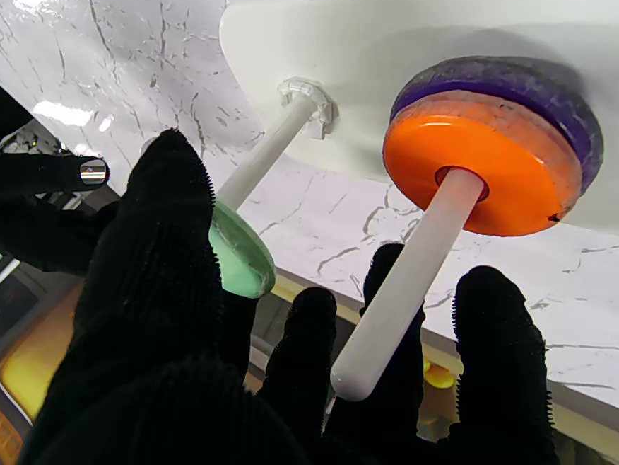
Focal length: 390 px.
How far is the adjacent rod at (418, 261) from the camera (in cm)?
9.6
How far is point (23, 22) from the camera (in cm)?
36.4
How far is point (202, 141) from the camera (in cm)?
34.5
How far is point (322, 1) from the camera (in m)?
0.11
